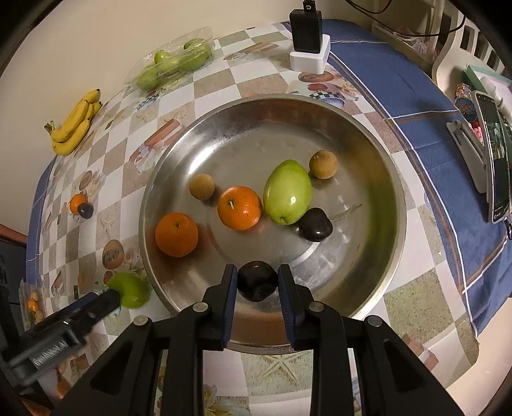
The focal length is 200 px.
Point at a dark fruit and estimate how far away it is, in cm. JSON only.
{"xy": [257, 285], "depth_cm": 11.5}
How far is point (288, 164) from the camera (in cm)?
14.9
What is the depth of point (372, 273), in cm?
12.5
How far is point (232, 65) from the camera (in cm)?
25.6
